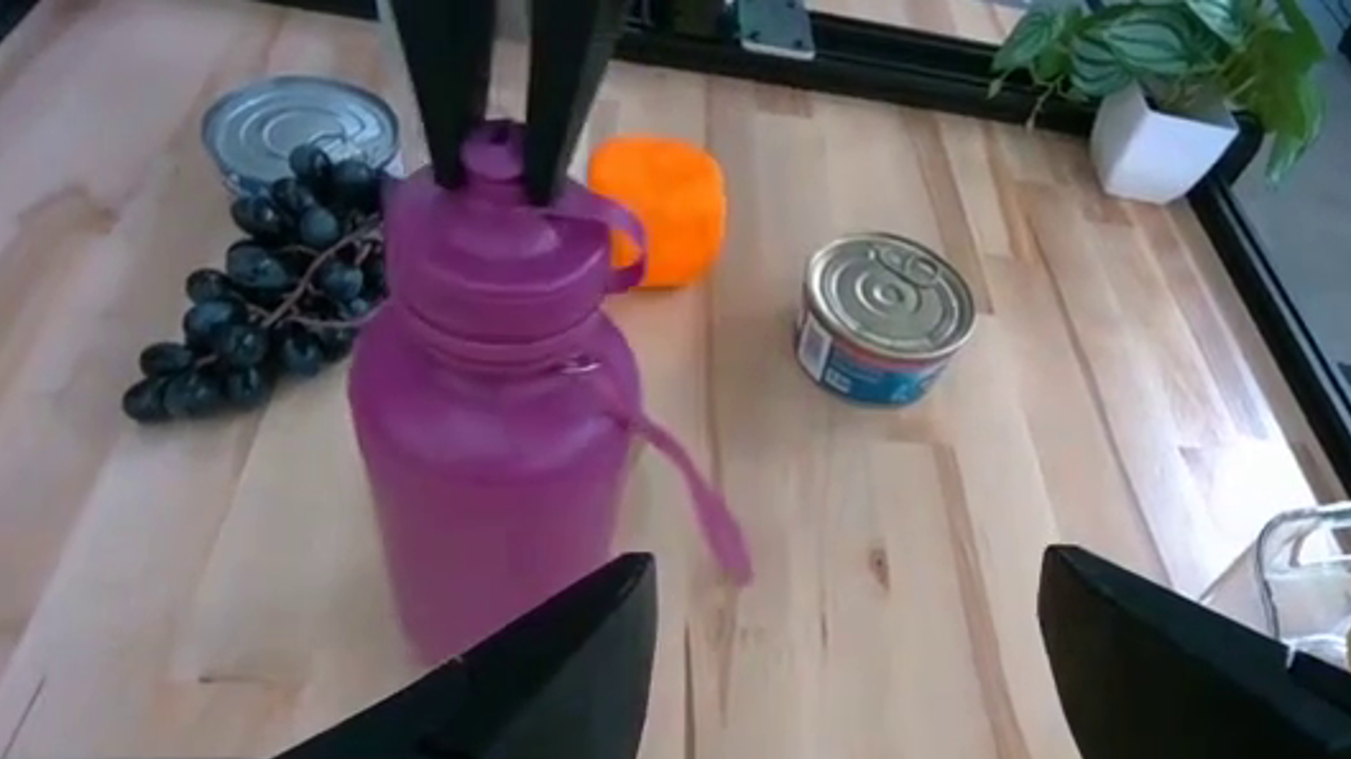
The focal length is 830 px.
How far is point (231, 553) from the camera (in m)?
0.30
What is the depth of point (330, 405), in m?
0.35
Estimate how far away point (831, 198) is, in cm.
50.7
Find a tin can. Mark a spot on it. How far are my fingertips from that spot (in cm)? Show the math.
Where the fingertips would meet: pixel (868, 593), depth ≈ 10.9 cm
Tin can: pixel (884, 323), depth ≈ 39.2 cm
Ahead = object depth - fingertip depth = 39.2 - 10.9 = 28.3 cm
Right of the fingertips ≈ 3.5 cm
Down from the fingertips ≈ -7.9 cm
Total distance = sqrt(ahead^2 + right^2 + down^2) = sqrt(28.3^2 + 3.5^2 + (-7.9)^2) = 29.6 cm
